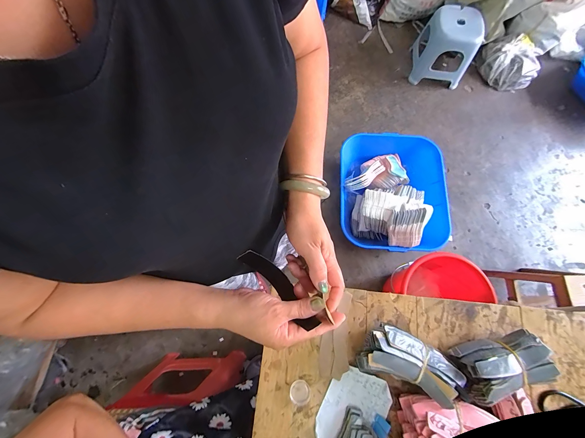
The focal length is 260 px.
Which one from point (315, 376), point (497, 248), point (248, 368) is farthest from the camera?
point (497, 248)

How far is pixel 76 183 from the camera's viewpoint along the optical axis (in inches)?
5.91

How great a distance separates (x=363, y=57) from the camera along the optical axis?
167.5cm

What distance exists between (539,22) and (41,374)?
310.1 centimetres

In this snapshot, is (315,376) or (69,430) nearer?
(69,430)

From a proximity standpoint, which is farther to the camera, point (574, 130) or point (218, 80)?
point (574, 130)

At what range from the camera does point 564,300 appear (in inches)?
34.18

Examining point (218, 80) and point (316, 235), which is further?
point (316, 235)

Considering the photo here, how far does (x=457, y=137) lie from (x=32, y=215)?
1.84 metres

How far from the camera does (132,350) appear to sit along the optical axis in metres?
1.20

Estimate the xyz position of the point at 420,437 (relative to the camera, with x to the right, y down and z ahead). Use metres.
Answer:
(0.243, 0.414, 0.489)

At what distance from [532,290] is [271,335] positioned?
1573 millimetres

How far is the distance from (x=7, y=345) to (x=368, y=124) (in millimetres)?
1927

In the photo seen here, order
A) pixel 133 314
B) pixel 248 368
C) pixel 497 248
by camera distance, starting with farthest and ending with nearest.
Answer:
pixel 497 248 → pixel 248 368 → pixel 133 314

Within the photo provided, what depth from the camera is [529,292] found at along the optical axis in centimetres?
128.3

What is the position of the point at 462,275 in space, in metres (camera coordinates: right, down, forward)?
(0.686, 0.228, 1.040)

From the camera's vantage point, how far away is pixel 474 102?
159.6cm

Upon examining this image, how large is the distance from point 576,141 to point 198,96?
2131 millimetres

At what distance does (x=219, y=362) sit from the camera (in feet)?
3.78

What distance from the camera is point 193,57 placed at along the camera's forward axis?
0.16 metres

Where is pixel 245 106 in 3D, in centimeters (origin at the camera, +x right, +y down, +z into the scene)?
(-3.5, -8.3, 18.9)

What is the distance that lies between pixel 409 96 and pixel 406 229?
3.155 feet

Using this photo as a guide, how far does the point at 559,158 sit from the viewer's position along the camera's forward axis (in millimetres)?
1457
